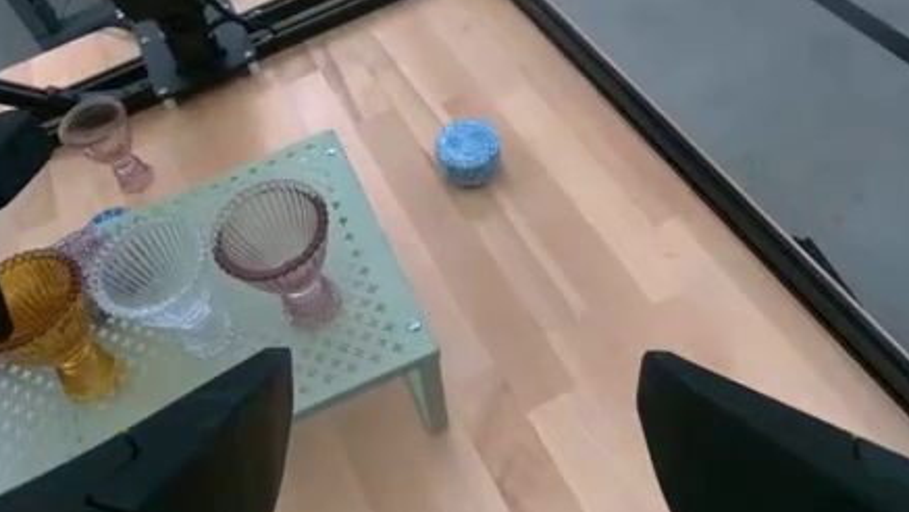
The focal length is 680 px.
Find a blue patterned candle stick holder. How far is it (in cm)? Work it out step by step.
Location: (466, 140)
Edges: (468, 119), (468, 186)
Size in the image = 186 - 119 = 67 px
Physical size ≈ 6.5 cm
Depth = focal length · physical size / size in the image = 680 · 6.5 / 67 = 66.0 cm
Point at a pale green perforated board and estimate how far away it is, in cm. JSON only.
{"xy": [13, 431], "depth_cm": 43.3}
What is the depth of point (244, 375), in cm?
9.3
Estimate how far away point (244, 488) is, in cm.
8.3
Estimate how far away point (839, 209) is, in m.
1.54
